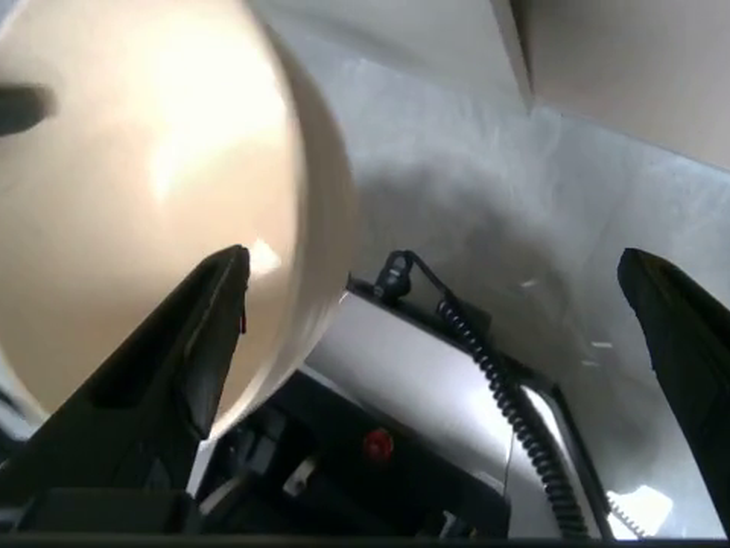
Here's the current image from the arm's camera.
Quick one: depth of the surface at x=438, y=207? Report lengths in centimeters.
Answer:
67.5 centimeters
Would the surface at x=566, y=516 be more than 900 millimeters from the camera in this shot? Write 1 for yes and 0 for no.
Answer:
0
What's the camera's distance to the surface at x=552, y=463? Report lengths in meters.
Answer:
0.385 meters
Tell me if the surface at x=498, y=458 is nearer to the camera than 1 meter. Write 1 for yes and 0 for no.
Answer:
1
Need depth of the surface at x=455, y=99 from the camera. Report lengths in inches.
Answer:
25.8 inches
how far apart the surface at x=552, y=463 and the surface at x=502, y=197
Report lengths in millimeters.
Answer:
358 millimeters
